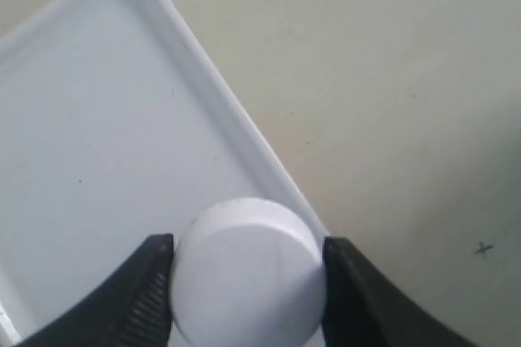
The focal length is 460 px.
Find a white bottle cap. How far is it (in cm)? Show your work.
Pixel: (246, 260)
Opposite edges: (171, 281), (325, 281)
Size in pixels = 325 - 171 = 154 px
Real size: about 3.6 cm
Depth = focal length * real size / size in pixels = 460 * 3.6 / 154 = 10.8 cm
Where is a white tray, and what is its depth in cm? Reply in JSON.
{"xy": [99, 127], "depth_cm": 27.2}
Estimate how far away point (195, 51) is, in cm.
26.2
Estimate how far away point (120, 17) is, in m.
0.27
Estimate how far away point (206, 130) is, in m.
0.27
